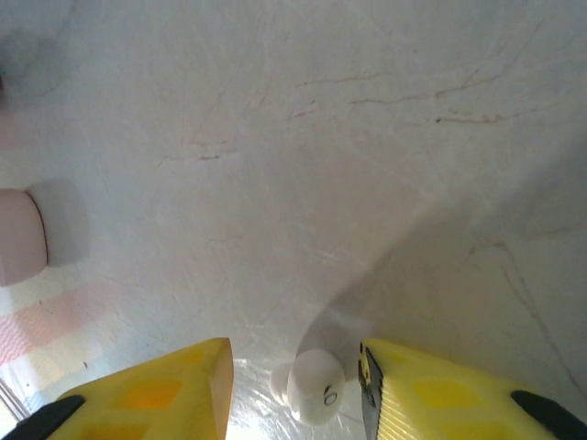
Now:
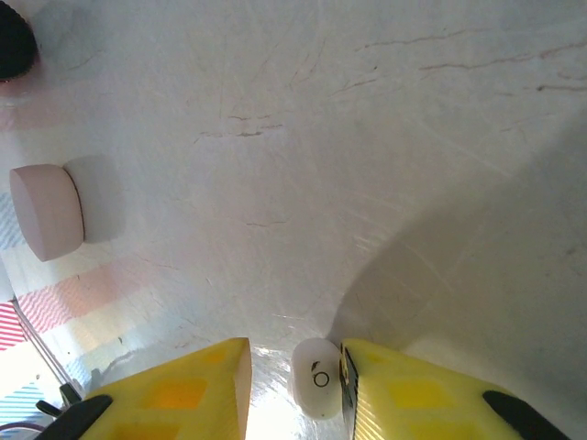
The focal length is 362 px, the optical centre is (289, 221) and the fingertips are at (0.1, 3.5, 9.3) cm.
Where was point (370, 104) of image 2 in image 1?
[310, 132]
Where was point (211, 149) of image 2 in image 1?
[174, 172]
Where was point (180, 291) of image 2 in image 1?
[146, 308]
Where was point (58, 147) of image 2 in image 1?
[20, 171]
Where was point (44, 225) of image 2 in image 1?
[5, 250]
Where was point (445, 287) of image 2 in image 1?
[381, 287]
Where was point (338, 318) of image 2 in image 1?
[295, 323]
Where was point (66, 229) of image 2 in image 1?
[28, 253]
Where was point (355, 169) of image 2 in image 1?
[301, 187]
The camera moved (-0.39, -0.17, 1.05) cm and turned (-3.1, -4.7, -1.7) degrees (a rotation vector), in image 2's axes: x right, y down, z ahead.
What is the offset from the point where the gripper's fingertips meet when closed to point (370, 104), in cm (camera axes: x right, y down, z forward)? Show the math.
In image 1: (310, 132)
Lens distortion: small
With the camera's turn undone = (310, 132) rotated by (3.1, 4.7, 1.7) degrees = (344, 111)
Shift in x = 344 - 370 = -26 px
Pixels from centre = 344 - 289 = 55 px
Depth = (focal length × move right - pixels from centre × move ahead) / shift = (362 × (-0.39) - 55 × 1.05) / (-26) = (-141.18 - 57.75) / (-26) = -198.93 / (-26) = 7.7 cm
Right of the camera = (x - centre x) × depth / focal length = (370 - 289) × 7.7 / 362 = 1.7 cm
Down from the camera = (y - centre y) × depth / focal length = (104 - 221) × 7.7 / 362 = -2.5 cm
Offset = (right, down, depth) - fingertips = (1.7, -2.5, 7.7) - (0.1, 3.5, 9.3) = (1.6, -6.0, -1.6) cm
If I closed now, would that point be between the fingertips? no
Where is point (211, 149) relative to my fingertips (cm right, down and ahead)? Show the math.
In image 1: (174, 172)
Lens distortion: small
With the camera's turn undone = (174, 172) rotated by (3.1, 4.7, 1.7) degrees = (207, 150)
Shift in x = 207 - 211 = -4 px, too small to triangulate
Depth ≈ 11.4 cm
Right of the camera = (x - centre x) × depth / focal length = (211 - 289) × 11.4 / 362 = -2.5 cm
Down from the camera = (y - centre y) × depth / focal length = (149 - 221) × 11.4 / 362 = -2.3 cm
Offset = (right, down, depth) - fingertips = (-2.5, -2.3, 11.4) - (0.1, 3.5, 9.3) = (-2.6, -5.8, 2.1) cm
If I closed now, would that point be between the fingertips? no
